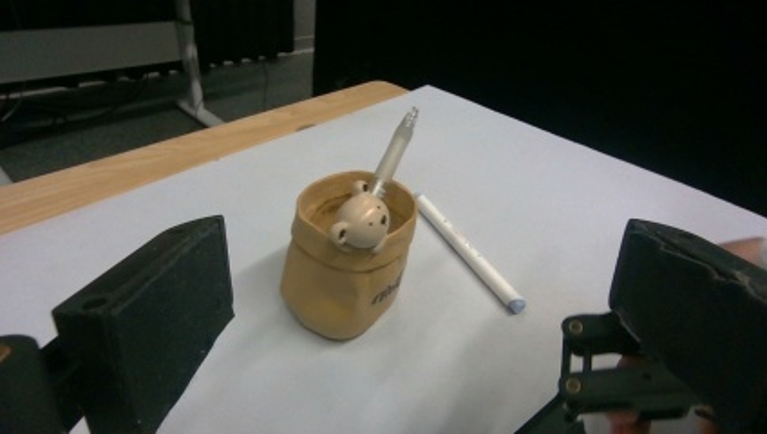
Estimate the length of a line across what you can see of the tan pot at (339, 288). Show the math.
Real size ~ 6.9 cm
Opposite edges: (291, 241), (403, 269)
Size in pixels = sqrt((403 - 291)**2 + (269 - 241)**2) = 115 px
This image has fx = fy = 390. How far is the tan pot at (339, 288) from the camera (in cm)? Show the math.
Depth = focal length * real size / size in pixels = 390 * 6.9 / 115 = 23.4 cm
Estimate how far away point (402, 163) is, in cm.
44.0
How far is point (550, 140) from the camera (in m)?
0.551
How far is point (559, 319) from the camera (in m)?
0.289
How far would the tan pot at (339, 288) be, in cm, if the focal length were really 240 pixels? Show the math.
Depth = focal length * real size / size in pixels = 240 * 6.9 / 115 = 14.4 cm
